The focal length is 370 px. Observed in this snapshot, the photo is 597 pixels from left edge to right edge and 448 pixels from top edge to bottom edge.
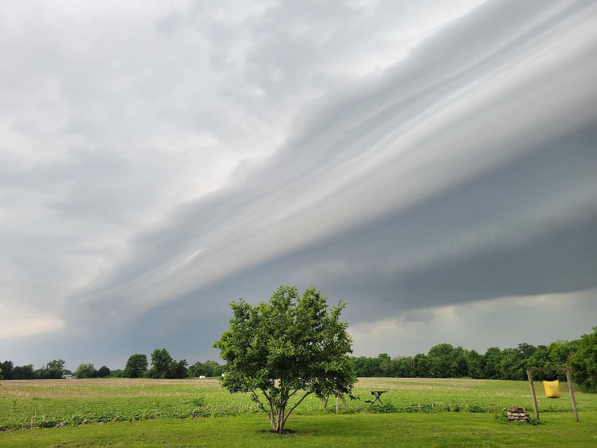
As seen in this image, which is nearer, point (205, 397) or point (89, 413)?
point (89, 413)

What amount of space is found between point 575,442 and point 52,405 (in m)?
56.7

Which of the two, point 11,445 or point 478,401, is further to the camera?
point 478,401

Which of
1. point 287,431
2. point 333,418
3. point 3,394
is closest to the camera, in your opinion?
point 287,431

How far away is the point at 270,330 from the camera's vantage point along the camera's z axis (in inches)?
1123

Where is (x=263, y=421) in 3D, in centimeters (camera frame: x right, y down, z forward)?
(-324, 1807, 3388)

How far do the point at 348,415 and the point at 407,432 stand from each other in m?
11.7

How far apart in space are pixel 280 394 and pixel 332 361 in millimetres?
4799

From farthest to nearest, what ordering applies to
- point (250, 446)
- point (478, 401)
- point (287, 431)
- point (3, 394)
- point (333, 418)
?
point (3, 394) → point (478, 401) → point (333, 418) → point (287, 431) → point (250, 446)

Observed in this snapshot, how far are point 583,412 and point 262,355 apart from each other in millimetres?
33348

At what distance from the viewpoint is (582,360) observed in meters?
67.6

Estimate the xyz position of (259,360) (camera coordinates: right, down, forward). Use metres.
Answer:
(-2.93, 10.13, 27.48)

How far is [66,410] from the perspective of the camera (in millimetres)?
42719

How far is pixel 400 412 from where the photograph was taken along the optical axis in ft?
128

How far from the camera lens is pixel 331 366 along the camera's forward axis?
2591 cm

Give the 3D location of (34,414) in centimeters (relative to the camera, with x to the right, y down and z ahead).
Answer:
(-2791, 2008, 3906)

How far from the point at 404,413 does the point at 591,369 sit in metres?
48.7

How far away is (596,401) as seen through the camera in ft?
168

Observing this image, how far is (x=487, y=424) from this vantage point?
28.7m

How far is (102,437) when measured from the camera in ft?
85.9

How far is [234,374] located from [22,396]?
59222 mm

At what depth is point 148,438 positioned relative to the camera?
25234mm

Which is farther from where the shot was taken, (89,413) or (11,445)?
(89,413)
